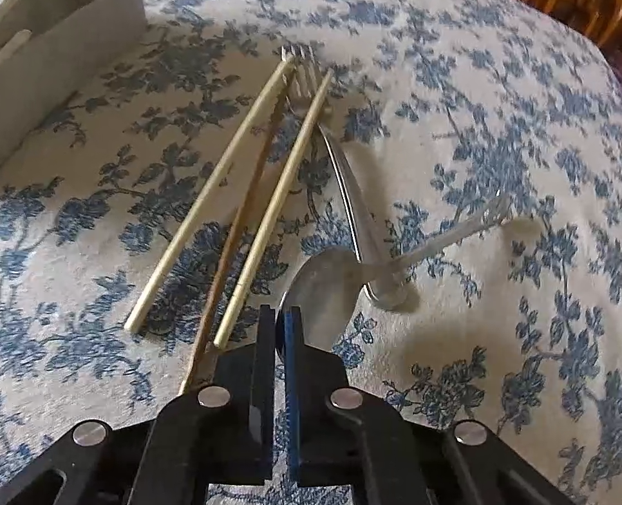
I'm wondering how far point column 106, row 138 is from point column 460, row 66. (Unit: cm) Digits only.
28.6
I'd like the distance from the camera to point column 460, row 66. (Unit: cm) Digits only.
30.0
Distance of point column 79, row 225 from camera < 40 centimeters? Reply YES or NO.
YES
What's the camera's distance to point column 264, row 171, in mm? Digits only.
203
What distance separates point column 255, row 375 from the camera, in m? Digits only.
0.091
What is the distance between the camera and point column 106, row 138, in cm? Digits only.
20.0
